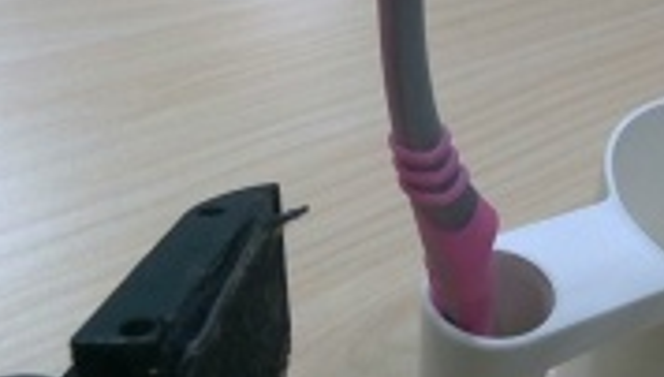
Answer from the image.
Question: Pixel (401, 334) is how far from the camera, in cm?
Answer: 24.5 cm.

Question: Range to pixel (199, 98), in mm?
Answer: 347 mm.

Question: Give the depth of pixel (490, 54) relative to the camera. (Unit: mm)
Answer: 386 mm.

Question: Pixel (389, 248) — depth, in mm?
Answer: 275 mm.

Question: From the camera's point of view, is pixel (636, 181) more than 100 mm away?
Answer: Yes.

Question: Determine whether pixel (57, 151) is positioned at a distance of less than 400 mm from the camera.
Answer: Yes.

